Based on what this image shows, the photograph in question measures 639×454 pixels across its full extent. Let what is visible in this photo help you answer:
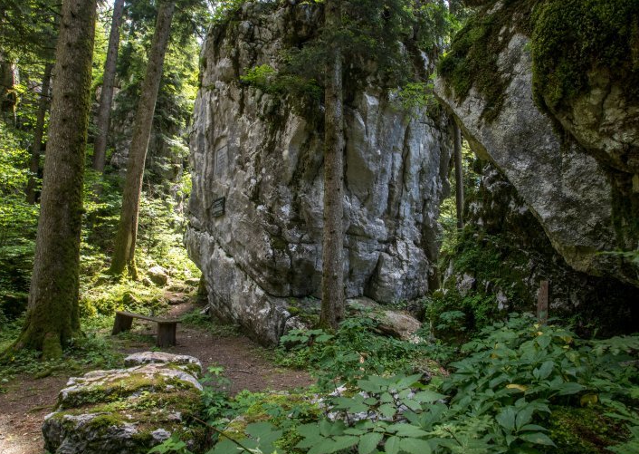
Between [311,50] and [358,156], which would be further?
[358,156]

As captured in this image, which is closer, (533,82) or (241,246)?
(533,82)

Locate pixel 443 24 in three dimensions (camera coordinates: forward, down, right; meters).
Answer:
(9.22, -5.01, 3.09)

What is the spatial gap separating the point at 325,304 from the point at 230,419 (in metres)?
4.07

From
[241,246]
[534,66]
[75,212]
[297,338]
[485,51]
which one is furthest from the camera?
[241,246]

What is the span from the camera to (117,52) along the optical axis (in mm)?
14263

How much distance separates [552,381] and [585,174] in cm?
218

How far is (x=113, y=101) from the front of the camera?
55.8ft

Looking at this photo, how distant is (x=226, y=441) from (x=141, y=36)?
59.5 ft

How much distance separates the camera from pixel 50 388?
213 inches

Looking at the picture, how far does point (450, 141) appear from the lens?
39.6ft

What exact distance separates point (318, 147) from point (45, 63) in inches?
413

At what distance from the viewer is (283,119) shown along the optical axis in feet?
29.3

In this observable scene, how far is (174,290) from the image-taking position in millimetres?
13308

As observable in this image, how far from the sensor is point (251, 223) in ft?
29.8

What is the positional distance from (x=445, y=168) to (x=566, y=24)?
9.31 metres

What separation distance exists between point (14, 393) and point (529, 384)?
6490 millimetres

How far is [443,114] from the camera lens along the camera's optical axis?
38.4 ft

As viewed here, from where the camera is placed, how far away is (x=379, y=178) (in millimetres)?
9919

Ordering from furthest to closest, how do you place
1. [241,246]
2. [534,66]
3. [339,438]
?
1. [241,246]
2. [534,66]
3. [339,438]

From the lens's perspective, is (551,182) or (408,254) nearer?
(551,182)

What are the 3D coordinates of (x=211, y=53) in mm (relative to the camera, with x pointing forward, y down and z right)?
(10819, -5034, -3148)

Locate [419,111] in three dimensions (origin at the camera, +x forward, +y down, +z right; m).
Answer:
(10.54, -3.27, 2.84)
